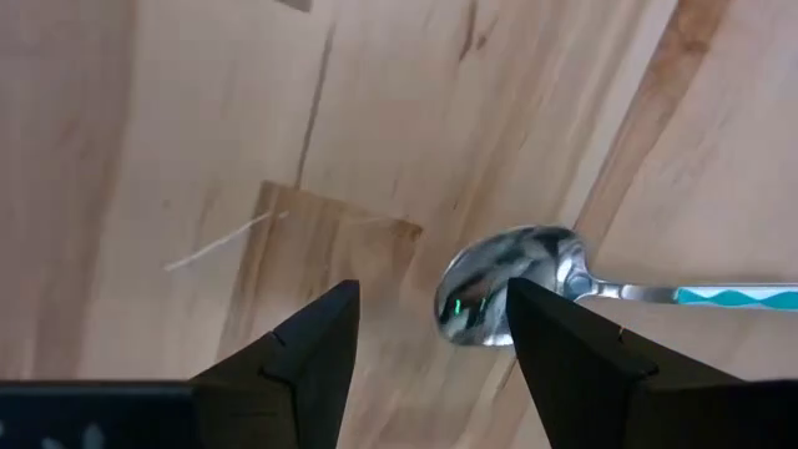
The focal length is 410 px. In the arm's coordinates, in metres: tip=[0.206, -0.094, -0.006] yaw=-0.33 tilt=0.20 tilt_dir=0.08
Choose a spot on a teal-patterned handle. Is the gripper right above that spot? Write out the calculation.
Teal-patterned handle: at (736, 297)
Going straight down, the gripper lands at: (431, 287)
Gap right in the picture ≈ 0.103 m
Gap up in the picture ≈ -0.010 m
Picture right, in the arm's axes = (cos(yaw), sin(yaw)) = (cos(-0.33), sin(-0.33)) = (0.946, -0.324)
Picture up, in the arm's axes = (-sin(yaw), cos(yaw)) = (0.324, 0.946)
Move = gap right × picture right + gap up × picture up = 0.103 × (0.946, -0.324) + (-0.010) × (0.324, 0.946) = (0.094, -0.043) m
Goal = tip + move = (0.206, -0.094) + (0.094, -0.043) = (0.300, -0.137) m
Length of the move = √(0.094² + (-0.043)²) = 0.103 m
Lined up (within 0.02 m)? 0.103 ≥ 0.02, so no
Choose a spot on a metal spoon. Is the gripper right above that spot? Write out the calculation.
Metal spoon: at (506, 299)
Going straight down, the gripper lands at: (431, 287)
Gap right in the picture ≈ 0.018 m
Gap up in the picture ≈ -0.001 m
Picture right, in the arm's axes = (cos(yaw), sin(yaw)) = (cos(-0.33), sin(-0.33)) = (0.946, -0.324)
Picture up, in the arm's axes = (-sin(yaw), cos(yaw)) = (0.324, 0.946)
Move = gap right × picture right + gap up × picture up = 0.018 × (0.946, -0.324) + (-0.001) × (0.324, 0.946) = (0.017, -0.007) m
Goal = tip + move = (0.206, -0.094) + (0.017, -0.007) = (0.223, -0.101) m
Length of the move = √(0.017² + (-0.007)²) = 0.018 m
Lined up (within 0.02 m)? 0.018 < 0.02, so yes
